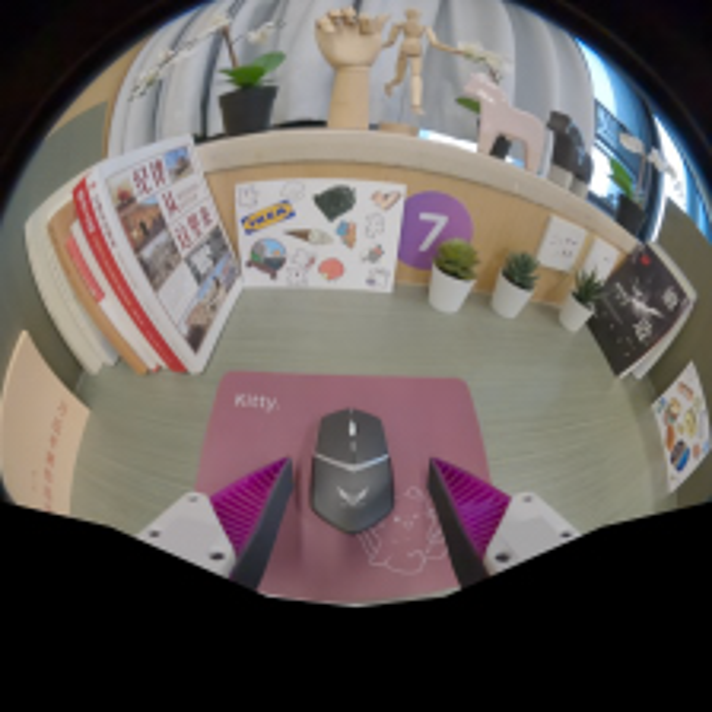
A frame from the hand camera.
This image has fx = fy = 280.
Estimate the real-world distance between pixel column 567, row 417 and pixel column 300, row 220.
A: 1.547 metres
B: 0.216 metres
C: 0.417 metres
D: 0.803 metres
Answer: C: 0.417 metres
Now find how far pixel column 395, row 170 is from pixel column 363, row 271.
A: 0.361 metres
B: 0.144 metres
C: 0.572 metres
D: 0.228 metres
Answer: B: 0.144 metres
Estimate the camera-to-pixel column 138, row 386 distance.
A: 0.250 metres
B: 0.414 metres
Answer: A: 0.250 metres
